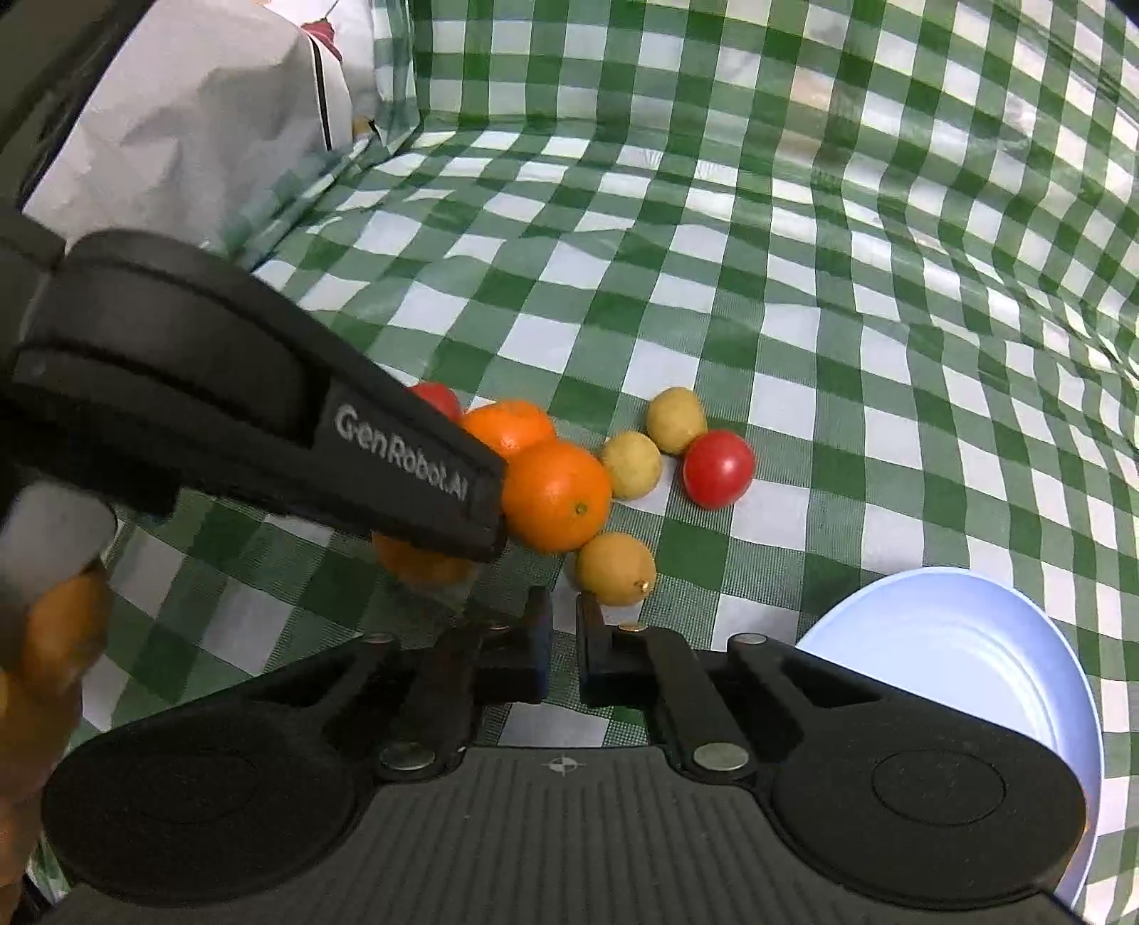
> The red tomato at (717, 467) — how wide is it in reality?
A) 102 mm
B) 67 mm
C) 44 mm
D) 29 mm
D)
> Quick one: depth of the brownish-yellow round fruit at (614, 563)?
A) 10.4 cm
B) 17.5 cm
B)
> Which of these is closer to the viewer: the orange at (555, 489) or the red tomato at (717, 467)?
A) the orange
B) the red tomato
A)
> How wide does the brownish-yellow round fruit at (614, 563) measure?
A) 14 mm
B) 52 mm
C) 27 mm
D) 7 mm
C)
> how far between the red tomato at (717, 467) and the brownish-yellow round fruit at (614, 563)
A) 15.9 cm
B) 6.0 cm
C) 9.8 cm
B)
